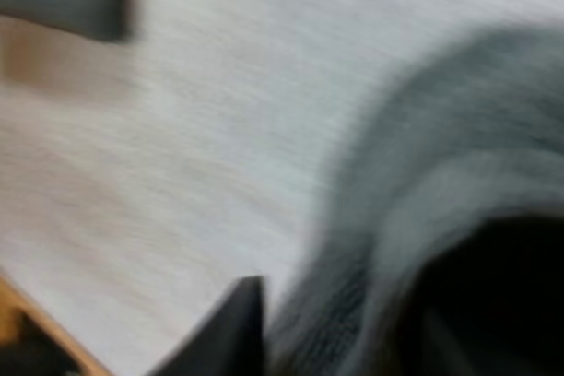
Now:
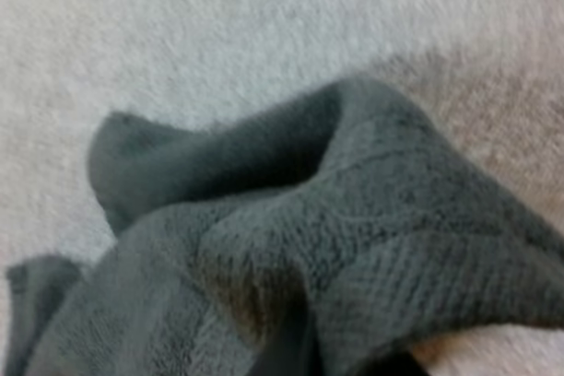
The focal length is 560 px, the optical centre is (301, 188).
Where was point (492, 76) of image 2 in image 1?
out of view
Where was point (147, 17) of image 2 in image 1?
out of view
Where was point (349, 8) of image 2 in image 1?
out of view
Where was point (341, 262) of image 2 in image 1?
moved
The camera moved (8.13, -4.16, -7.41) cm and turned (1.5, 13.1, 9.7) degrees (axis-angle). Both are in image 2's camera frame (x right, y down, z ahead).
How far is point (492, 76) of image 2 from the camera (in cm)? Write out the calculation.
Same point in image 1: out of view, so can't triangulate
Depth by eye ≈ 23.7 cm
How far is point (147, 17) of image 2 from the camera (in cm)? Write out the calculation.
Same point in image 1: out of view, so can't triangulate
Depth by eye ≈ 28.4 cm
